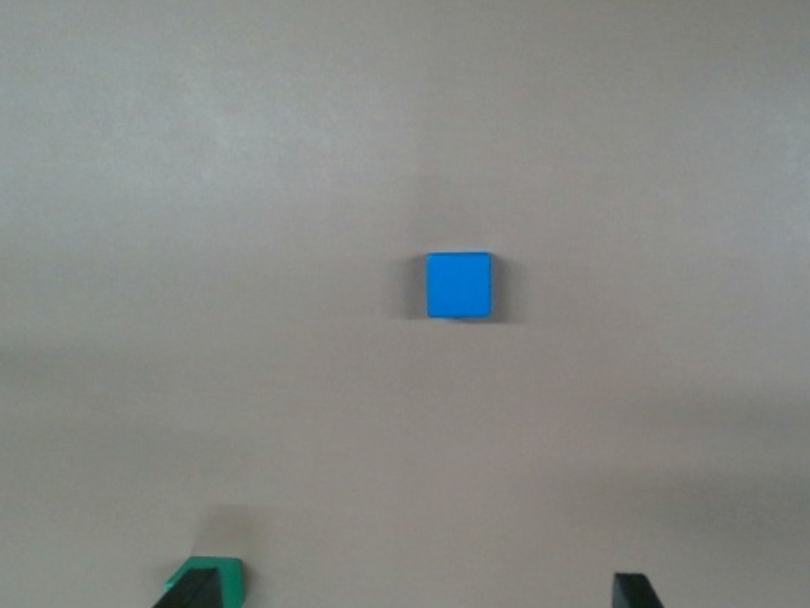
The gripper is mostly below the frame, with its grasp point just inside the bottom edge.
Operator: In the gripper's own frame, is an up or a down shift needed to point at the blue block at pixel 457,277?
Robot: up
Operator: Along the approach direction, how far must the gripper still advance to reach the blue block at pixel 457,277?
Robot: 0.363 m
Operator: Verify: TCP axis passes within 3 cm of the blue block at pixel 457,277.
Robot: no
